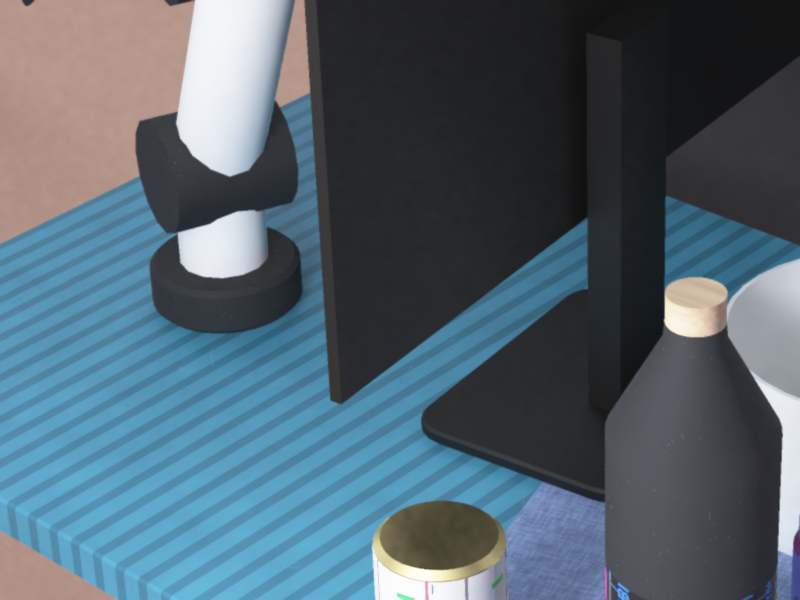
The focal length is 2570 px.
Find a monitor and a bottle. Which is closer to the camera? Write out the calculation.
Monitor: pixel (504, 174), depth ≈ 154.4 cm
Bottle: pixel (692, 465), depth ≈ 124.1 cm
Compare the depths: 124.1 < 154.4
Closer to the camera: bottle
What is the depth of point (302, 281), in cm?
189.1
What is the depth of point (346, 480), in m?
1.665
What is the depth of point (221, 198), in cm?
178.6
